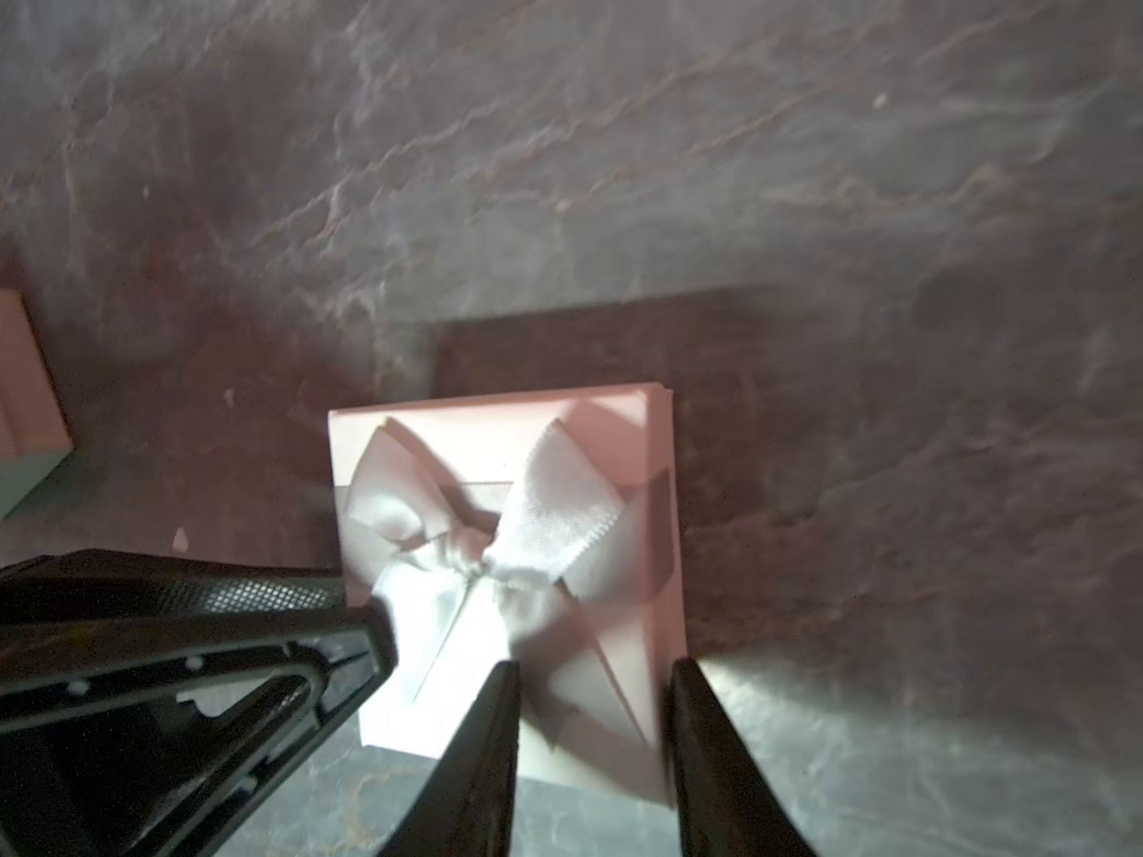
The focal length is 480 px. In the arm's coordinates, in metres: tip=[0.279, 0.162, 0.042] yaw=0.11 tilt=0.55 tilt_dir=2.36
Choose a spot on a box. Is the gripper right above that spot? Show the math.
Box: at (479, 435)
Spot straight below the gripper: (591, 693)
Error right in the image ~ -0.021 m
Error up in the image ~ 0.048 m
Image right, in the arm's axes = (cos(yaw), sin(yaw)) = (cos(0.11), sin(0.11)) = (0.994, 0.110)
Image up, in the arm's axes = (-sin(yaw), cos(yaw)) = (-0.110, 0.994)
Move = error right * image right + error up * image up = -0.021 * (0.994, 0.110) + 0.048 * (-0.110, 0.994) = (-0.026, 0.045) m
New position = tip + move = (0.279, 0.162) + (-0.026, 0.045) = (0.253, 0.207) m
Length of the move = sqrt((-0.026)**2 + 0.045**2) = 0.052 m
Lined up (within 0.02 m)? 0.052 >= 0.02, so no
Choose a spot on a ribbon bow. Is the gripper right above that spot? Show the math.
Ribbon bow: at (565, 507)
Spot straight below the gripper: (591, 693)
Error right in the image ~ -0.002 m
Error up in the image ~ 0.036 m
Image right, in the arm's axes = (cos(yaw), sin(yaw)) = (cos(0.11), sin(0.11)) = (0.994, 0.110)
Image up, in the arm's axes = (-sin(yaw), cos(yaw)) = (-0.110, 0.994)
Move = error right * image right + error up * image up = -0.002 * (0.994, 0.110) + 0.036 * (-0.110, 0.994) = (-0.006, 0.036) m
New position = tip + move = (0.279, 0.162) + (-0.006, 0.036) = (0.273, 0.198) m
Length of the move = sqrt((-0.006)**2 + 0.036**2) = 0.036 m
Lined up (within 0.02 m)? 0.036 >= 0.02, so no
